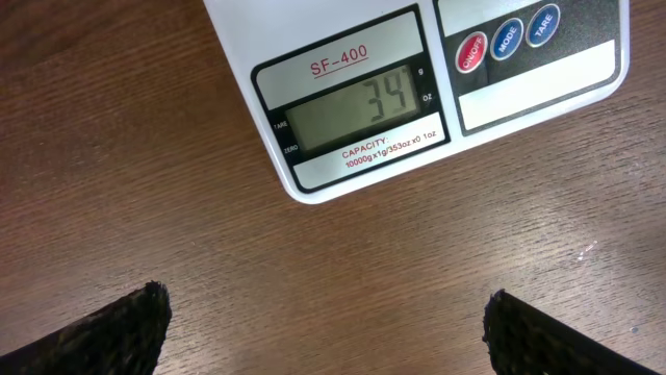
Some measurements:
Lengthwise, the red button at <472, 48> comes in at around 1.6 centimetres.
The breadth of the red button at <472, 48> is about 1.1 centimetres.
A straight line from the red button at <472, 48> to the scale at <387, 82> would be 3.6 centimetres long.
